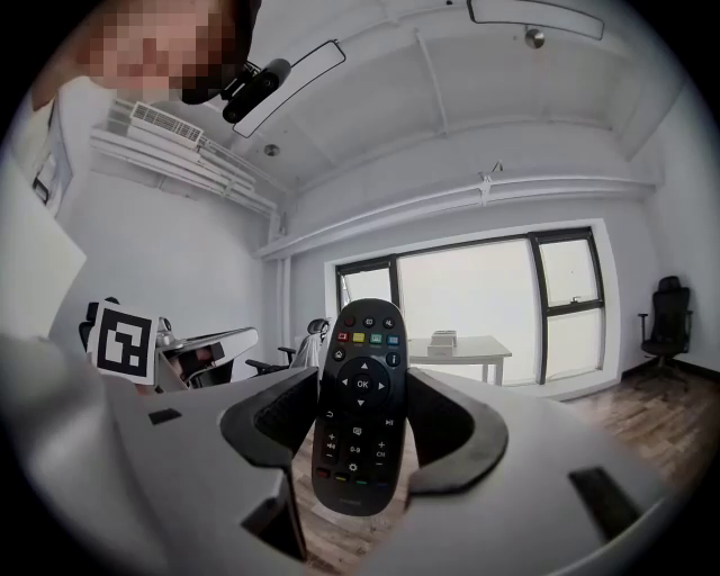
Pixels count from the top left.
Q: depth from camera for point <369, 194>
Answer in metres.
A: 1.96 m
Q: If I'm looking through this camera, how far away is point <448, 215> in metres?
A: 1.62 m
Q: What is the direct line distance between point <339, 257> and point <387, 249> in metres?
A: 0.67 m
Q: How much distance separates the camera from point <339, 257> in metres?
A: 2.23 m
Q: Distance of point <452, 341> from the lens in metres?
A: 1.15 m
